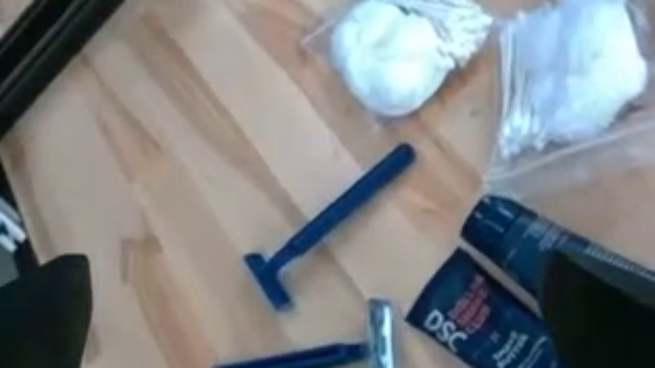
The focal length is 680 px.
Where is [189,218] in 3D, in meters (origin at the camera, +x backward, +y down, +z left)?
(-0.437, 0.022, 0.090)

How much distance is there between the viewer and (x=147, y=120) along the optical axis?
485mm

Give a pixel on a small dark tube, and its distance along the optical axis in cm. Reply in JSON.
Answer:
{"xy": [501, 339], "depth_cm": 30.9}

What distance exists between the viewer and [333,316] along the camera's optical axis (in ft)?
1.202

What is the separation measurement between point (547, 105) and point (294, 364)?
18.0 centimetres

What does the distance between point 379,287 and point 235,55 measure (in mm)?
198

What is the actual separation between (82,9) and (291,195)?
0.269m

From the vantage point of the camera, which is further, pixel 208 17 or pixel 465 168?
pixel 208 17

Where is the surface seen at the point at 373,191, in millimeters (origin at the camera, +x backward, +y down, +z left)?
(-373, 4, -24)

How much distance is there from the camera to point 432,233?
356 mm

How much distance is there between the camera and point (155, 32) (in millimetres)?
512

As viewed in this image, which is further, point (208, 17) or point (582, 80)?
point (208, 17)

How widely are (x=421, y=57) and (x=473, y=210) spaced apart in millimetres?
96

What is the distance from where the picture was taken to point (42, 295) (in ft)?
0.284

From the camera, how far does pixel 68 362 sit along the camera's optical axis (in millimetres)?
94

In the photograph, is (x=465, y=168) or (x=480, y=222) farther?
(x=465, y=168)

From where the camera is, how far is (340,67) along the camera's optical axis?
1.303 feet

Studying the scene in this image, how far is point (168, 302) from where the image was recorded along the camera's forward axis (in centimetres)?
42.2
